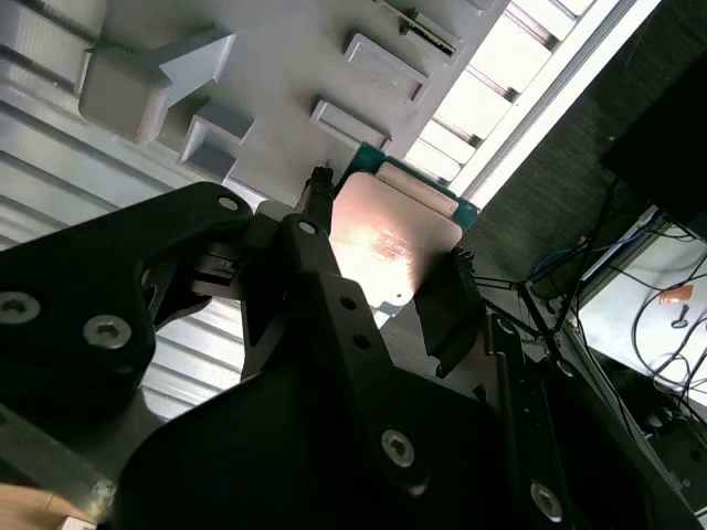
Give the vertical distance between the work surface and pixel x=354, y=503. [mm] Roughly 285 mm
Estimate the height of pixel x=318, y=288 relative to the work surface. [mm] Roughly 247 mm
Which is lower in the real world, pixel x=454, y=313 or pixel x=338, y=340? Pixel x=454, y=313
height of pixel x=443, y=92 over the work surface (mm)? Roughly 0 mm
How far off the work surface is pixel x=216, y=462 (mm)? Roughly 284 mm
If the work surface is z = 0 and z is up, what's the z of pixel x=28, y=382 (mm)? Roughly 279 mm
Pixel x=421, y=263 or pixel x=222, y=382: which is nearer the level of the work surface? Pixel x=222, y=382
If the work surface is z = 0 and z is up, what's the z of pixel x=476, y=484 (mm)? Roughly 277 mm
